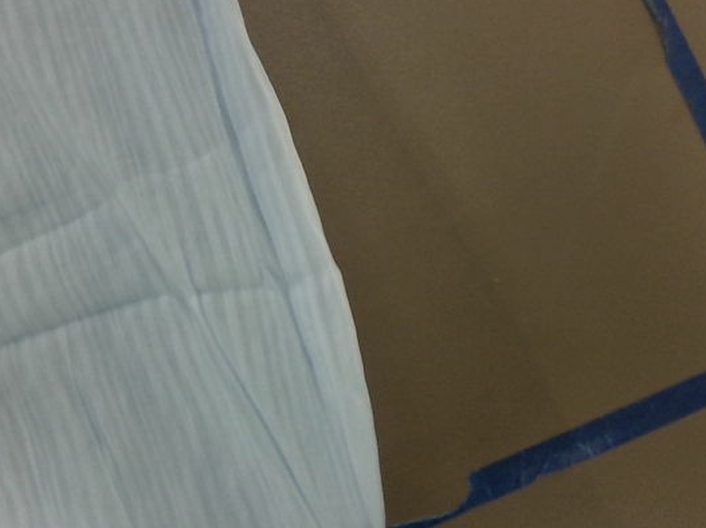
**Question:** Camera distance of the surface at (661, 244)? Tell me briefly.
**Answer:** The camera is 202 mm from the surface at (661, 244).

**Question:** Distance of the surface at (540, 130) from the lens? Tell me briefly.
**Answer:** 204 mm.

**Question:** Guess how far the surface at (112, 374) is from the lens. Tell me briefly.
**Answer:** About 189 mm.

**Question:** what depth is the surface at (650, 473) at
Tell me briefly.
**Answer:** Close to 193 mm.

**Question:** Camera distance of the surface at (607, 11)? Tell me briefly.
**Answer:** The surface at (607, 11) sits about 210 mm away.

